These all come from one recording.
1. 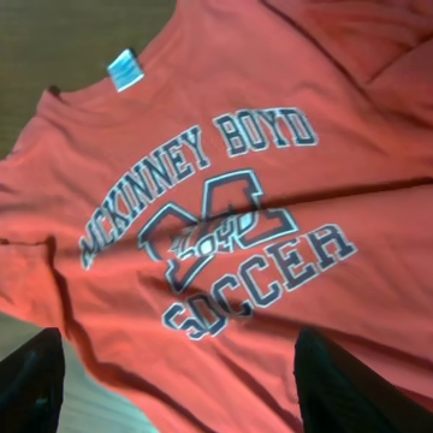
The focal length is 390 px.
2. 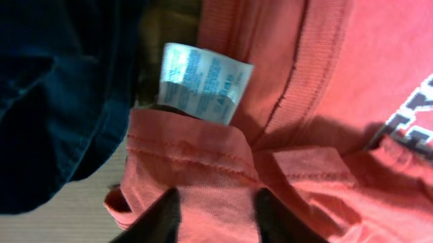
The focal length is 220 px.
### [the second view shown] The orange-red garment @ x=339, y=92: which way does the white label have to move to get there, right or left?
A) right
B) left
A

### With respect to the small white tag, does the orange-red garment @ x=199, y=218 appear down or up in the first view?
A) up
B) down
B

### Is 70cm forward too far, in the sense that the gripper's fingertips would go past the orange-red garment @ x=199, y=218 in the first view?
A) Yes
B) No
A

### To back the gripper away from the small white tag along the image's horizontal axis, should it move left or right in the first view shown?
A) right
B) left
A

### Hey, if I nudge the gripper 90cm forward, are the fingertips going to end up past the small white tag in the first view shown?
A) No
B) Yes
B

